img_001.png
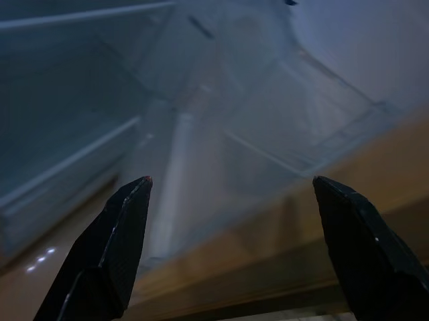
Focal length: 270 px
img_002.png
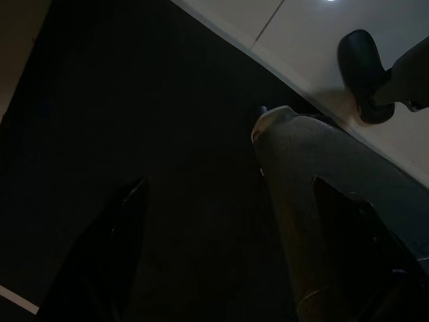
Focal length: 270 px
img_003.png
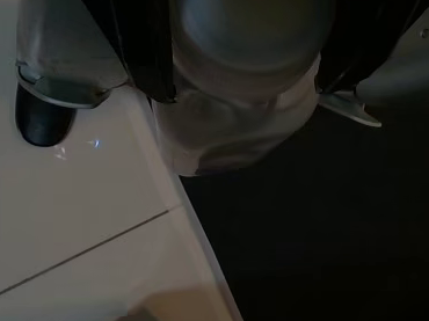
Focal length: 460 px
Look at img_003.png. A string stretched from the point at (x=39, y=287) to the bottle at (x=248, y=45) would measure 22.1 inches.
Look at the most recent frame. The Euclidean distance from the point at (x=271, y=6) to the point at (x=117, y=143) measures 20.9 inches.
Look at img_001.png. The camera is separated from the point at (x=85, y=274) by 2.5 inches.
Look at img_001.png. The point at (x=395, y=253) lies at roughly 2.6 inches from the camera.
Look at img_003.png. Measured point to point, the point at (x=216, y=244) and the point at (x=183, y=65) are 22.4 inches apart.
